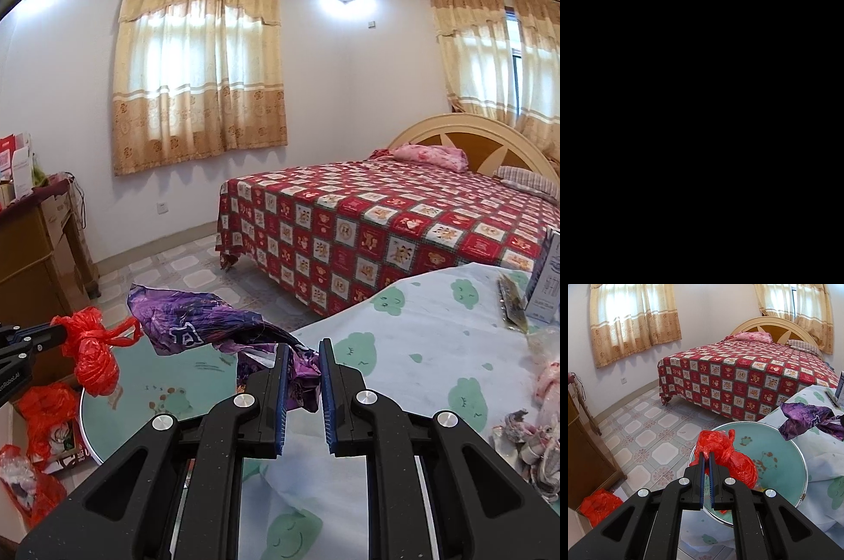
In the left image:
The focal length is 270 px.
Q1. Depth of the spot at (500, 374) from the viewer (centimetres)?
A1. I'd say 19.2 cm.

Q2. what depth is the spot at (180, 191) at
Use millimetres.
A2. It's 1972 mm away.

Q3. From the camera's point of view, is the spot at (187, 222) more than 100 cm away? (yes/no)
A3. Yes

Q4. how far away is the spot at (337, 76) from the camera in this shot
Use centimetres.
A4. I'd say 228.6 cm.

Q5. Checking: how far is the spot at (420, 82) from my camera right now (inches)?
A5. 71.7 in from the camera.

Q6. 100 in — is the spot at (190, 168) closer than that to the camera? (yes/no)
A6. Yes

